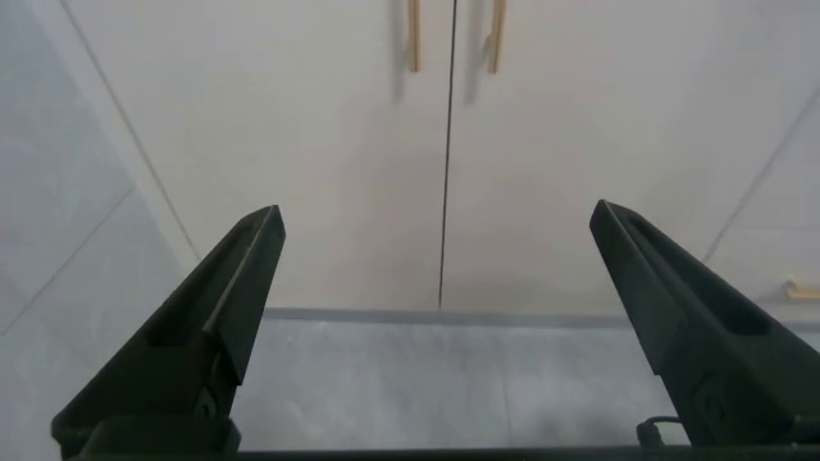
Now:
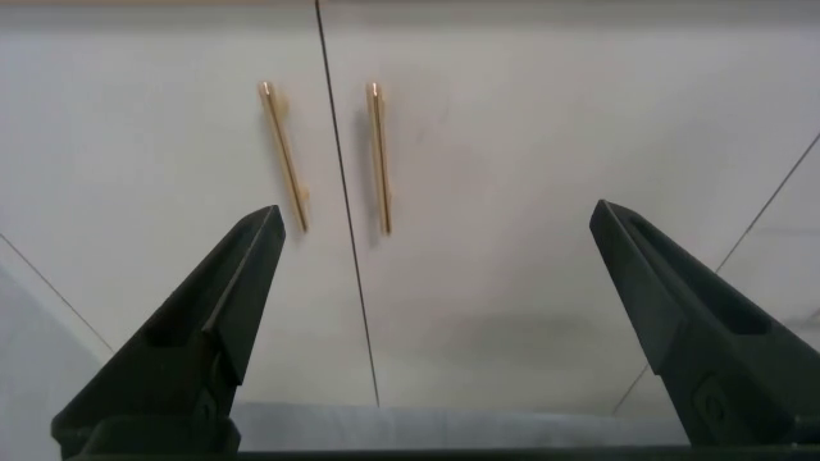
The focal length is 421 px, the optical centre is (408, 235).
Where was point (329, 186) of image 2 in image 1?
[445, 33]
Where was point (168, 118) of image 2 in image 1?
out of view
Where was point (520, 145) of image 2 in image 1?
out of view
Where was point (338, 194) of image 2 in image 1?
[451, 42]
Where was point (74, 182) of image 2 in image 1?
[209, 35]
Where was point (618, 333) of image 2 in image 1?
[683, 214]
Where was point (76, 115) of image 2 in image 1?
out of view
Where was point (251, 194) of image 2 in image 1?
[371, 44]
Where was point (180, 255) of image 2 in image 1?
[286, 124]
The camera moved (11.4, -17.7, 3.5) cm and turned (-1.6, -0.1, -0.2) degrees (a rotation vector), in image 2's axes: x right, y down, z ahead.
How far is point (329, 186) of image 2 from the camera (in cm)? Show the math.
In image 1: (445, 33)
Lens distortion: small
Corrected for the turn = (445, 33) rotated by (1.6, 0.1, 0.2) degrees = (447, 18)
Disparity in y = 18 - 186 = -168 px
Pixels from centre = 18 - 235 = -217 px
Depth = (focal length * move down - pixels from centre * move ahead) / disparity = (421 * (-17.7) - (-217) * 3.5) / (-168) = (-7451.7 - (-759.5)) / (-168) = -6692.2 / (-168) = 39.8 cm
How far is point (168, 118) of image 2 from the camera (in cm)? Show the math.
In image 1: out of view, so can't triangulate
Depth ~ 34.7 cm
